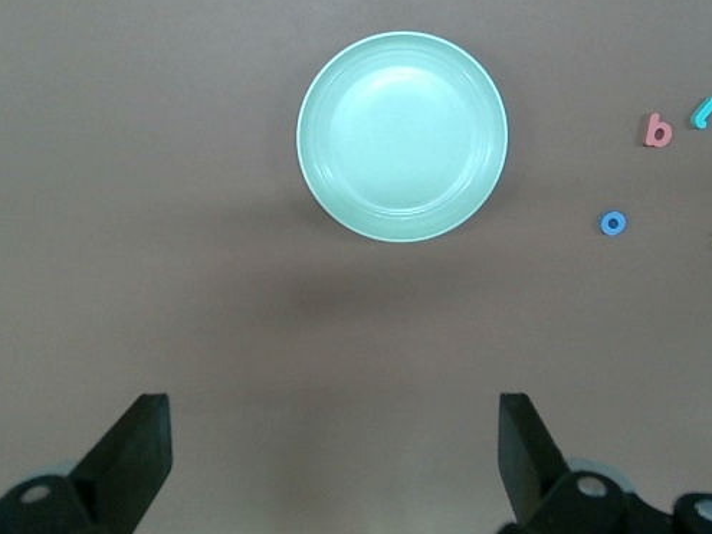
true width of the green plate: 19.7 cm.
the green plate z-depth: 53.8 cm.
